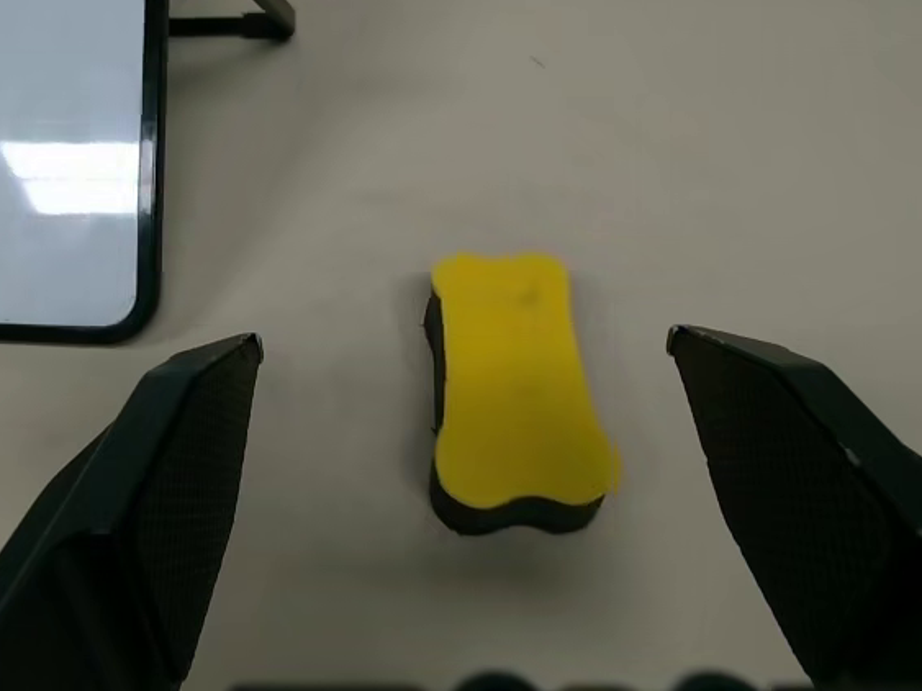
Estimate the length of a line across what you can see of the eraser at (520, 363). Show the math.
Actual size ≈ 6.7 cm
Endpoints: (517, 254), (525, 526)
Apparent size = sqrt((525 - 517)^2 + (526 - 254)^2) = 272 px
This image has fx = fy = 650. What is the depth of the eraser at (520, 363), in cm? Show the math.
Depth = focal length * actual size / apparent size = 650 * 6.7 / 272 = 16.0 cm
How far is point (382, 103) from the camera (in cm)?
21.2
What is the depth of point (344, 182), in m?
0.202
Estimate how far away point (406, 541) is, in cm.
15.7
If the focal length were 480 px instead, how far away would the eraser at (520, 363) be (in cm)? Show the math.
Depth = focal length * actual size / apparent size = 480 * 6.7 / 272 = 11.8 cm
